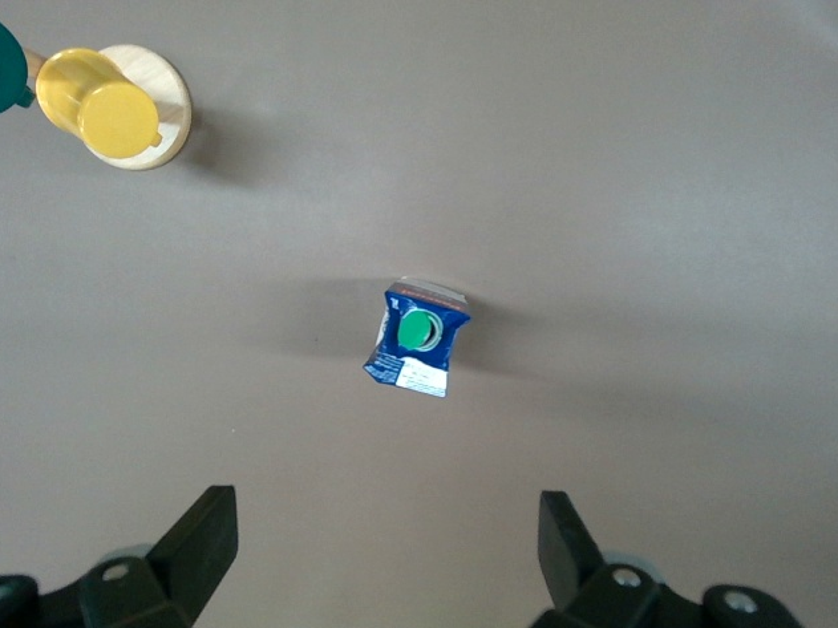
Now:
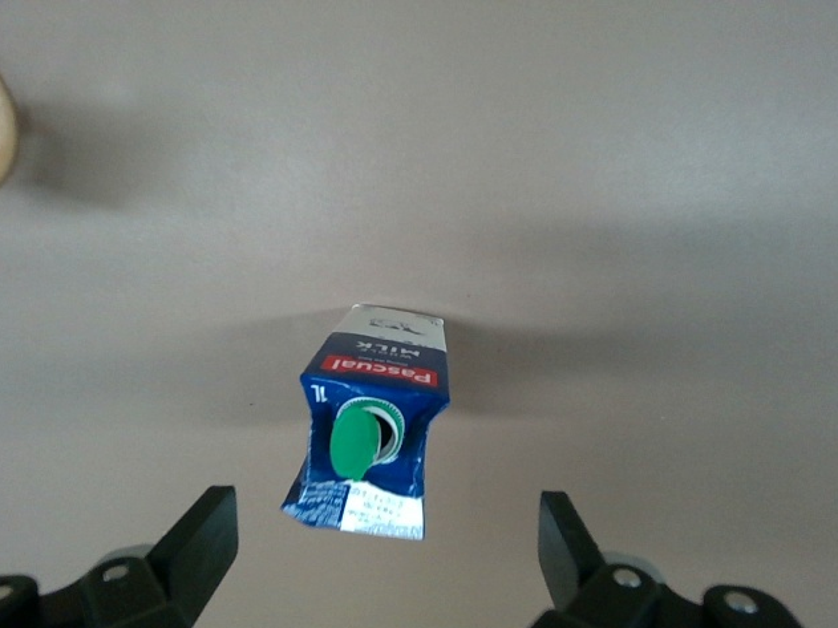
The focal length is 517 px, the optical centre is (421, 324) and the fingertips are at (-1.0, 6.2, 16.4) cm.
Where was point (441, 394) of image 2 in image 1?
[466, 314]
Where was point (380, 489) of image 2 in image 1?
[423, 363]
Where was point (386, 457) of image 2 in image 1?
[429, 346]
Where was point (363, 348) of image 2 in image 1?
[418, 289]
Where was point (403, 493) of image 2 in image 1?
[437, 367]
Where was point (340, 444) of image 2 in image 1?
[405, 329]
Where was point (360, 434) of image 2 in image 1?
[417, 326]
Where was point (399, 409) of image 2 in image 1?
[440, 319]
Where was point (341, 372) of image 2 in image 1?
[408, 295]
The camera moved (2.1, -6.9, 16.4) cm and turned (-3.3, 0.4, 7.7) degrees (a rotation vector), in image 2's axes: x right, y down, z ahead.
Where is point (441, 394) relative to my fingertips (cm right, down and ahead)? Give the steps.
In image 1: (466, 314)
Lens distortion: small
Without the rotation = (466, 314) rotated by (3.3, -0.4, -7.7) degrees = (459, 279)
Shift in y = 279 - 394 = -115 px
Pixels from centre = 279 - 324 = -45 px
Depth = (focal length * move down - pixels from centre * move ahead) / shift = (517 * (-6.9) - (-45) * 16.4) / (-115) = (-3567.3 - (-738)) / (-115) = -2829.3 / (-115) = 24.6 cm
Right of the camera = (x - centre x) * depth / focal length = (441 - 421) * 24.6 / 517 = 1.0 cm
Down from the camera = (y - centre y) * depth / focal length = (394 - 324) * 24.6 / 517 = 3.3 cm
From the fingertips = (right, down, depth) - fingertips = (1.0, 3.3, 24.6) - (-1.0, 6.2, 16.4) = (2.0, -2.9, 8.2) cm
Between the fingers? no
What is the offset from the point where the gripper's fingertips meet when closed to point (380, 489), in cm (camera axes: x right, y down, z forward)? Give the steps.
In image 1: (423, 363)
Lens distortion: small
Without the rotation = (423, 363) rotated by (3.3, -0.4, -7.7) degrees = (423, 333)
Shift in y = 333 - 489 = -156 px
Pixels from centre = 333 - 324 = 9 px
Depth = (focal length * move down - pixels from centre * move ahead) / shift = (517 * (-6.9) - 9 * 16.4) / (-156) = (-3567.3 - 147.6) / (-156) = -3714.9 / (-156) = 23.8 cm
Right of the camera = (x - centre x) * depth / focal length = (380 - 421) * 23.8 / 517 = -1.9 cm
Down from the camera = (y - centre y) * depth / focal length = (489 - 324) * 23.8 / 517 = 7.6 cm
From the fingertips = (right, down, depth) - fingertips = (-1.9, 7.6, 23.8) - (-1.0, 6.2, 16.4) = (-0.9, 1.4, 7.4) cm
Between the fingers? no
